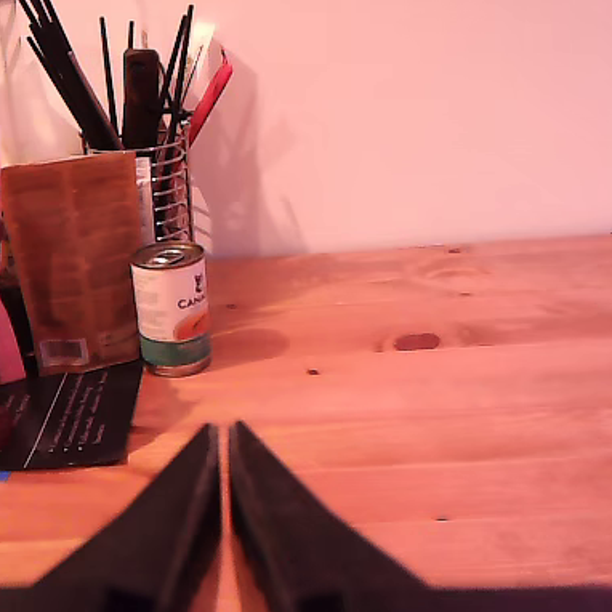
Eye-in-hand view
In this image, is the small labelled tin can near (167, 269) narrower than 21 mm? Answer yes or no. no
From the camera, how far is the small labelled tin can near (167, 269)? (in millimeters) Somewhere near 483 mm.
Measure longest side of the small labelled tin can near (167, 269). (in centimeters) Probably 9.9 cm.
